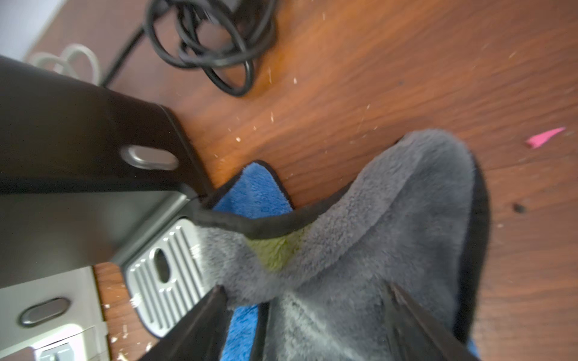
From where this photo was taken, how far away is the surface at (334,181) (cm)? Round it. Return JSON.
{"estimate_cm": 14}
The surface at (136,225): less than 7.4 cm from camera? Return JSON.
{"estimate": false}
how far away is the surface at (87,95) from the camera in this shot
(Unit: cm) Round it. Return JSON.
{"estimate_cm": 14}
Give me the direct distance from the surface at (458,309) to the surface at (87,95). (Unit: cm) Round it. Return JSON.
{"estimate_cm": 26}
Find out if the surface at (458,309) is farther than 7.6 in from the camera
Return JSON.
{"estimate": false}
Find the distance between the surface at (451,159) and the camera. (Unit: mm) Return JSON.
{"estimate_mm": 106}
